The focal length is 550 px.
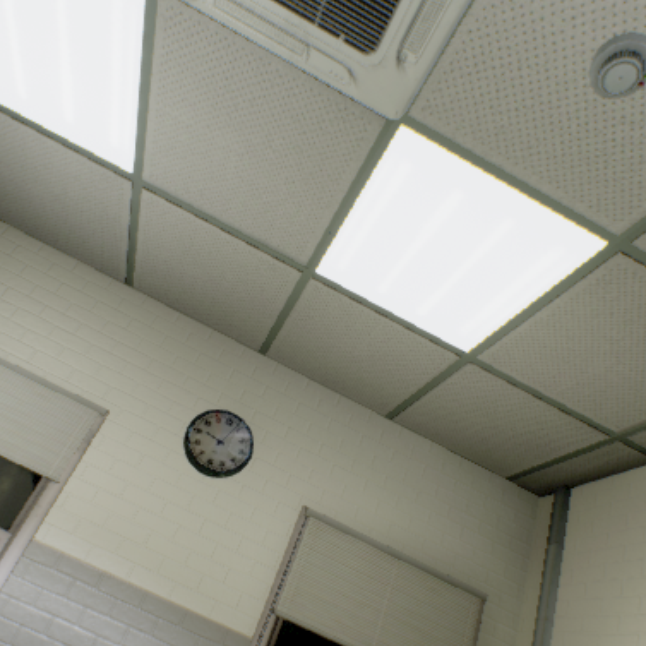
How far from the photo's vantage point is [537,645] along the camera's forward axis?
3.17m

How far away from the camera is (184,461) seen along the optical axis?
3232 millimetres

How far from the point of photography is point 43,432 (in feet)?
9.74

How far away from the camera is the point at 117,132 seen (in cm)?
271

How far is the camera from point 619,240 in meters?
2.32

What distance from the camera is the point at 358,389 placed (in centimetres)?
372

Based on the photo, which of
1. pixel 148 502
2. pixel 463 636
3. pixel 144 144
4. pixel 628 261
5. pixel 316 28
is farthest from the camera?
pixel 463 636

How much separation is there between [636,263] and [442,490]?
204 cm

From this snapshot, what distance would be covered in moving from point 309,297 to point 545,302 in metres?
1.21

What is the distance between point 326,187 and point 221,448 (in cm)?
169

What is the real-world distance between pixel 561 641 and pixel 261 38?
3439 millimetres

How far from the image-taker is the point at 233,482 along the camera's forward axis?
328 centimetres

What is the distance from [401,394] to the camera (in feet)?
11.8

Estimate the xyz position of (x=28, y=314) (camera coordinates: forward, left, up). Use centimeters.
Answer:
(335, 186, 4)

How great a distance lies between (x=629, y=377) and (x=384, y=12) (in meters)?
2.04

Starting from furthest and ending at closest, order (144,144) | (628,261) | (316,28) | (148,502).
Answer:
1. (148,502)
2. (144,144)
3. (628,261)
4. (316,28)

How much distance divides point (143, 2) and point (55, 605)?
2.79 m

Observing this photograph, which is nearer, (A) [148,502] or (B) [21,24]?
(B) [21,24]

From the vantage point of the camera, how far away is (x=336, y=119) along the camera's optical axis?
2300mm

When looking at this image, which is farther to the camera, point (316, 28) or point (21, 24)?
point (21, 24)

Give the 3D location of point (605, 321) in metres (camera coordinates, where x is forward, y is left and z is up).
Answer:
(2.62, -1.27, -0.02)

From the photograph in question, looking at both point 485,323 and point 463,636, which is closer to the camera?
point 485,323

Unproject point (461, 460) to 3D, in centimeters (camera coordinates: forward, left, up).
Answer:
(396, -100, -102)
